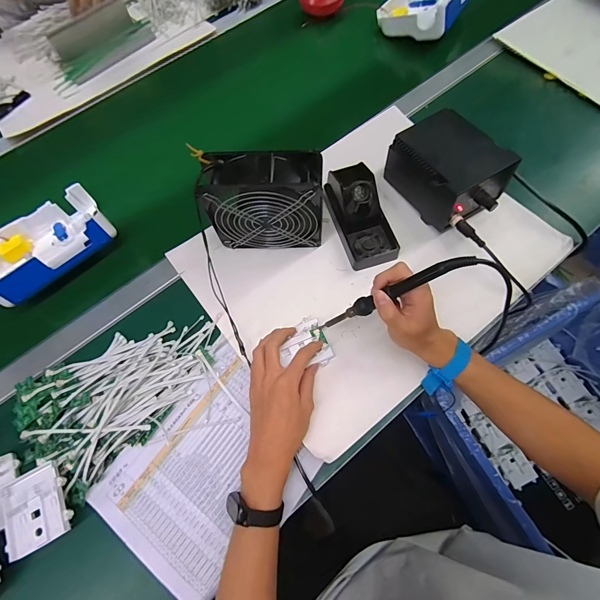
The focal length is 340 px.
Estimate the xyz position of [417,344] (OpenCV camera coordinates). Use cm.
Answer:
(13.8, 5.2, 39.5)

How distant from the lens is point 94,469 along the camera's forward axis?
405 millimetres

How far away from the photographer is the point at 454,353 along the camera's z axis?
0.411m

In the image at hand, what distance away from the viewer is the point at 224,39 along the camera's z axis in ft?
2.123

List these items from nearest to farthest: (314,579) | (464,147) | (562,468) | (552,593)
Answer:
(552,593) → (562,468) → (464,147) → (314,579)

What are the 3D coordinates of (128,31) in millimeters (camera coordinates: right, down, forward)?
(-357, -558, 702)

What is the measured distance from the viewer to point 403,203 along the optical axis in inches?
21.07

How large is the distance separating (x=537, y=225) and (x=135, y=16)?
35.04 inches

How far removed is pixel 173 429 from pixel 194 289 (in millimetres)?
195

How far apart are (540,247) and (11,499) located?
764 mm

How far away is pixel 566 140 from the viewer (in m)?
0.567

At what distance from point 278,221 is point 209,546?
39.6 cm

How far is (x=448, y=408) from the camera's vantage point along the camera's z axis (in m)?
0.573

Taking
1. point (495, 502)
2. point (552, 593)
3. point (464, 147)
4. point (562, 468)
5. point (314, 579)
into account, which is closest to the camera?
point (552, 593)

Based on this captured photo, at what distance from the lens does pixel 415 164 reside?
484 mm

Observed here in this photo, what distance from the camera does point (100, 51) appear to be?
0.684 m

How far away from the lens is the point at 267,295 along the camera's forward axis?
503 millimetres

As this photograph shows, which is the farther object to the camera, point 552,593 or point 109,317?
point 109,317

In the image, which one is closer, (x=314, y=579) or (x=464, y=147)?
(x=464, y=147)

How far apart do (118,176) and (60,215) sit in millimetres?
195

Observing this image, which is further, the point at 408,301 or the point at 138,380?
the point at 138,380

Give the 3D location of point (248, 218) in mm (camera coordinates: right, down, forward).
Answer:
(-67, -106, 440)

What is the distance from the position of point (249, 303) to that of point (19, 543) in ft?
1.219
